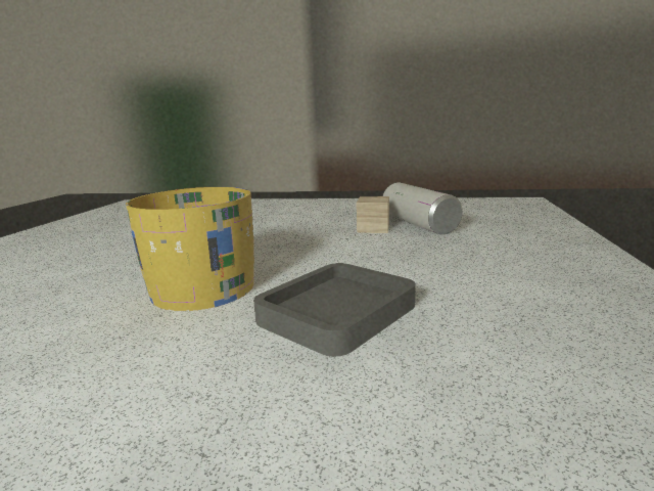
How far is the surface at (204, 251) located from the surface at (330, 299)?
11.3cm
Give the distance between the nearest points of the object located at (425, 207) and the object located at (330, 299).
18.2cm
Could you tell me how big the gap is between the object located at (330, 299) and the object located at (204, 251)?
4.1cm
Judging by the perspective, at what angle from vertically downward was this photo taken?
73 degrees
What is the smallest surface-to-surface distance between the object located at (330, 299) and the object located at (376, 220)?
18.0cm
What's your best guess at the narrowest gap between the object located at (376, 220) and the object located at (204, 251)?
19.1cm
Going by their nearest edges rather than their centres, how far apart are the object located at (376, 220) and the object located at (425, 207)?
1.2cm
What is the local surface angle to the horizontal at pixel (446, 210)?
90 degrees
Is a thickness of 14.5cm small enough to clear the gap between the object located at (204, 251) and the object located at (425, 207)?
Yes
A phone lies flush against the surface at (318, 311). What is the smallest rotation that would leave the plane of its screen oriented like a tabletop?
0 degrees
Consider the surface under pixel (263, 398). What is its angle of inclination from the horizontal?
0 degrees
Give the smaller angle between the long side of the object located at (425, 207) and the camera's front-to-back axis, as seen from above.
20 degrees
